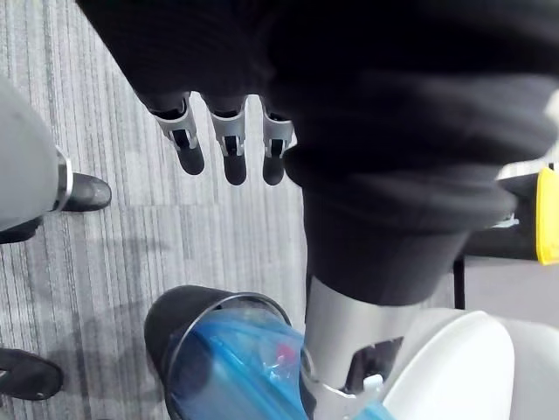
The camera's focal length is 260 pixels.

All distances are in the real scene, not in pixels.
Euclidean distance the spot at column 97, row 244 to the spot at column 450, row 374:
71.3 centimetres
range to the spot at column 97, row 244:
47.6 centimetres
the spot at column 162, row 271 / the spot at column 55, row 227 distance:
19.0 centimetres
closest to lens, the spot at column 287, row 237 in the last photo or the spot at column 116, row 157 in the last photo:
the spot at column 116, row 157 in the last photo
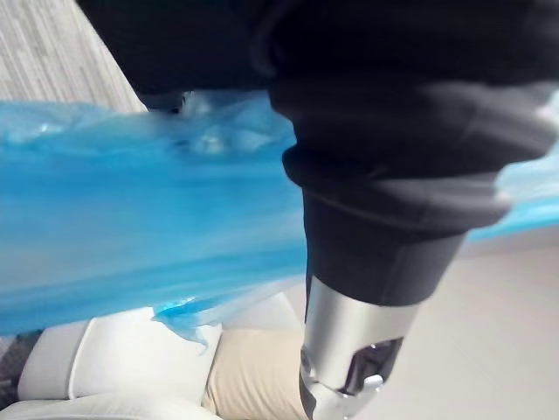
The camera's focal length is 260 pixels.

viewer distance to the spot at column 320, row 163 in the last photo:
6.3 centimetres
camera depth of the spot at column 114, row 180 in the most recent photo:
9.7 centimetres
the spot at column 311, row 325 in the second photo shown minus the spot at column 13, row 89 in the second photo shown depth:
-62.0 centimetres
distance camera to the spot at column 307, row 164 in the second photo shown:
6.5 centimetres
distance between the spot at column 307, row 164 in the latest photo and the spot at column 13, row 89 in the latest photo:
105.0 centimetres
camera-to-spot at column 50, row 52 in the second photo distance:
84.3 centimetres
